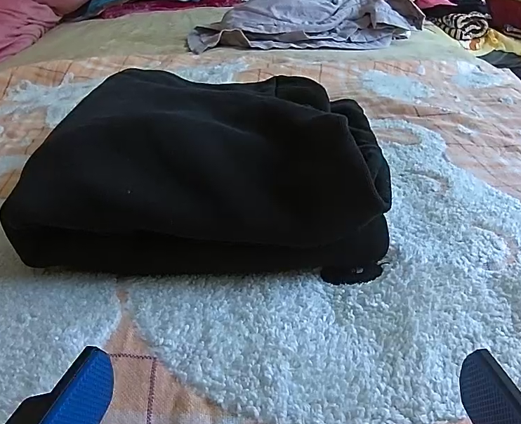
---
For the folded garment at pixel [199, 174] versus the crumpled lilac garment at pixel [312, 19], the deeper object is the crumpled lilac garment.
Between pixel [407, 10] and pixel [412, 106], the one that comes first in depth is pixel [412, 106].
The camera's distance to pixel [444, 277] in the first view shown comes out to 194 mm.
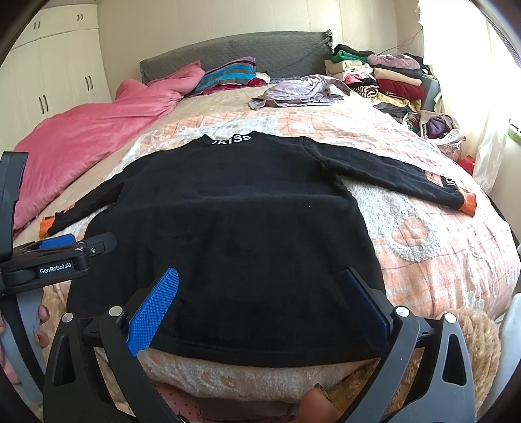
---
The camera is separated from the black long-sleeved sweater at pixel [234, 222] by 237 mm.
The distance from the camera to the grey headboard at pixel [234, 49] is 1535 mm.
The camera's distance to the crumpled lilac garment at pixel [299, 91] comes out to 791 mm.
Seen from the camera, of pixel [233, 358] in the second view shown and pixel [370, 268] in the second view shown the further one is pixel [370, 268] in the second view shown.
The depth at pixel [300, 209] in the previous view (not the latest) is 194 mm.
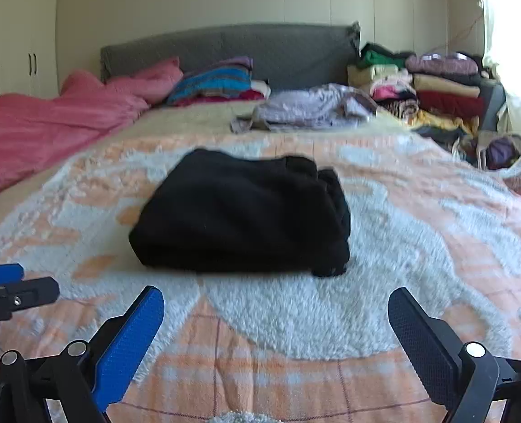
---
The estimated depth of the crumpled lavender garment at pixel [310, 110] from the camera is 868 mm.
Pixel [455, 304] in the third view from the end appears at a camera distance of 181 mm.
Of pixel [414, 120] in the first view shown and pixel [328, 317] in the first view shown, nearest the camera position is pixel [328, 317] in the first view shown.
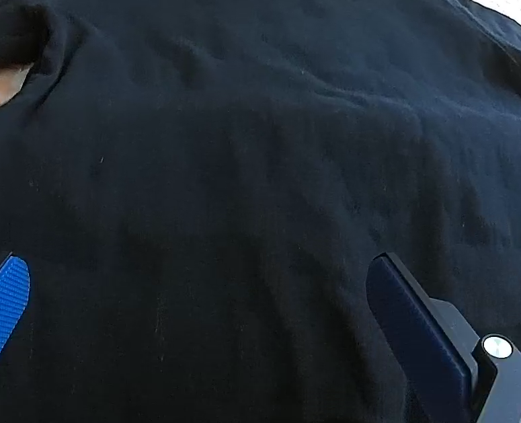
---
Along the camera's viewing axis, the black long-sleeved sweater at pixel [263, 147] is 198 mm out.
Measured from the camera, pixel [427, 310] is 90 mm away.
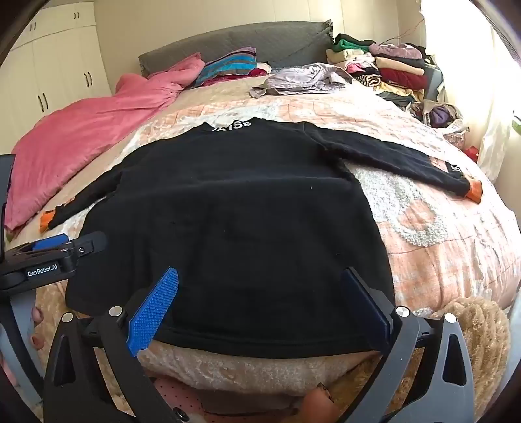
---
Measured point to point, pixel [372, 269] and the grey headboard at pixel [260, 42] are 2192 mm apart.
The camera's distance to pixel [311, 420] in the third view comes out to 124 mm.
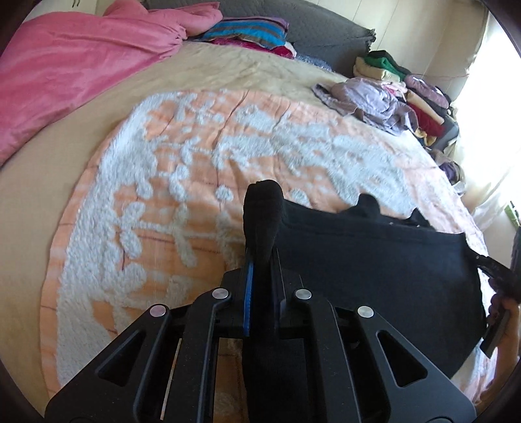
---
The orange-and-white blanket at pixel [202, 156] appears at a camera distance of 208 mm.
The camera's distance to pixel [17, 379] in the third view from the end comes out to 138 mm.
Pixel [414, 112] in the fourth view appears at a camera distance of 232 mm.
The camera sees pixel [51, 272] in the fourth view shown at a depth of 155 mm.
